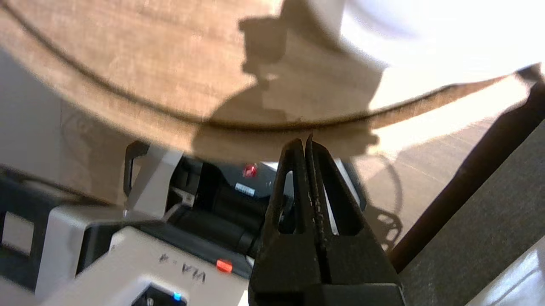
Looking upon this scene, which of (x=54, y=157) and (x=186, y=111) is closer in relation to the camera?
(x=186, y=111)

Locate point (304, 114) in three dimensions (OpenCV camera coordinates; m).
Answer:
(0.016, -0.021, 0.142)

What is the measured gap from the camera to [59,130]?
1.048m

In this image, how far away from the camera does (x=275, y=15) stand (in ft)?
0.414

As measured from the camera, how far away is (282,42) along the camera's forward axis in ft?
0.428

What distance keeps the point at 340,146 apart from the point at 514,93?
73 millimetres

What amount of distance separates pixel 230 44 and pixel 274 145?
5.6cm

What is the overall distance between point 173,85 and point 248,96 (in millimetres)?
43

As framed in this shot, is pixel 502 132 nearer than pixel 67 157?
Yes

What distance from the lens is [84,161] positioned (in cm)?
105.4

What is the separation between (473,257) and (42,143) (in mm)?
1398

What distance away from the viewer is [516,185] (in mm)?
498

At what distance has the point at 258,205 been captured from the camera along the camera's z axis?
0.645 metres

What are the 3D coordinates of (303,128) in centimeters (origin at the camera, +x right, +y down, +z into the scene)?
(1.6, -1.4, 14.5)

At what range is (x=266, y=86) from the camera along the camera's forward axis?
0.461ft

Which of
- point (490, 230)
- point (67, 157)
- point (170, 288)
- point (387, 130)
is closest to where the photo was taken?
point (387, 130)

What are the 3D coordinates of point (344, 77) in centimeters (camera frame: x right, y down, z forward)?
(3.4, -3.7, 13.0)

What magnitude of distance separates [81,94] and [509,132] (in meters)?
0.801

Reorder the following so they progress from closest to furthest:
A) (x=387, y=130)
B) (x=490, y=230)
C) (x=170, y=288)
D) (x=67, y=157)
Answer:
(x=387, y=130), (x=170, y=288), (x=490, y=230), (x=67, y=157)

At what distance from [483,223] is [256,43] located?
23.76 inches

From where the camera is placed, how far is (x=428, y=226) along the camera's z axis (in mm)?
765

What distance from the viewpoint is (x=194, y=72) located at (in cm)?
14.5

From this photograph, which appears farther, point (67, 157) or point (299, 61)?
point (67, 157)
